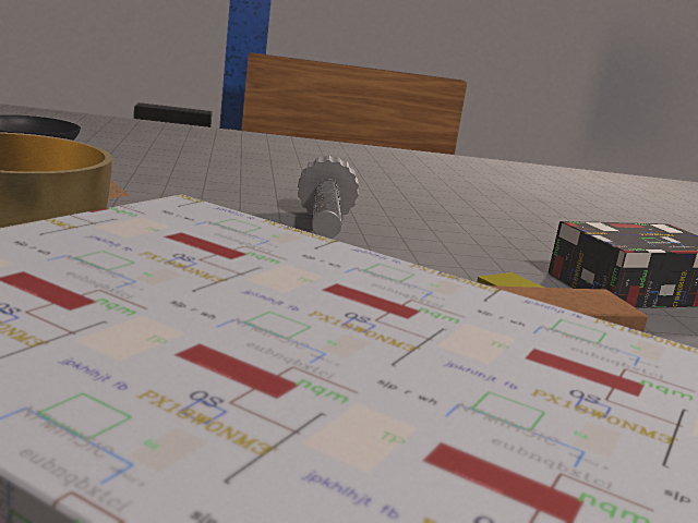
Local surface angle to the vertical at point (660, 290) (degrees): 0
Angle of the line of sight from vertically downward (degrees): 72
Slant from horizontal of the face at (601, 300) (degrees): 0
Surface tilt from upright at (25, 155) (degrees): 3
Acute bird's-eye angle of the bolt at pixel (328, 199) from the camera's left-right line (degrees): 89
